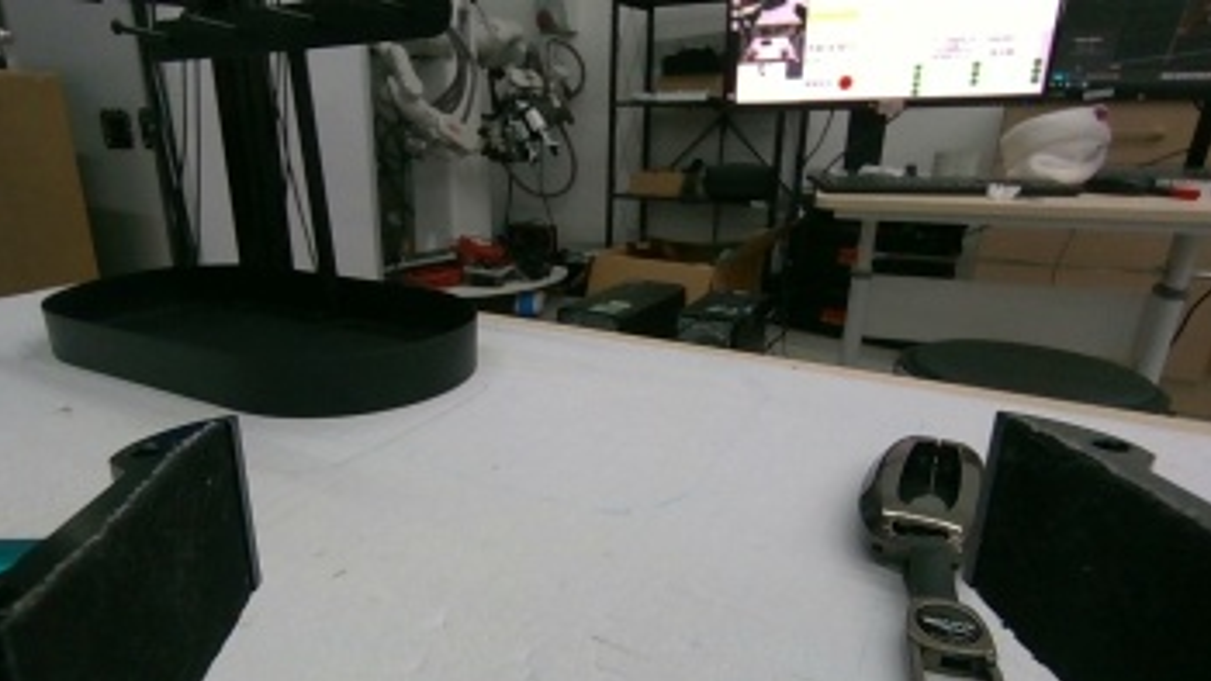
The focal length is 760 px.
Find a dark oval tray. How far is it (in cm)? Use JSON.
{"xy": [216, 357], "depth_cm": 35.8}
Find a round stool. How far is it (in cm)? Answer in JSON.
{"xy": [1015, 368], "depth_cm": 101.9}
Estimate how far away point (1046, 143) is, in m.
1.440
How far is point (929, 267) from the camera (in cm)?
229.6
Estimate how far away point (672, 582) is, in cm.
22.9
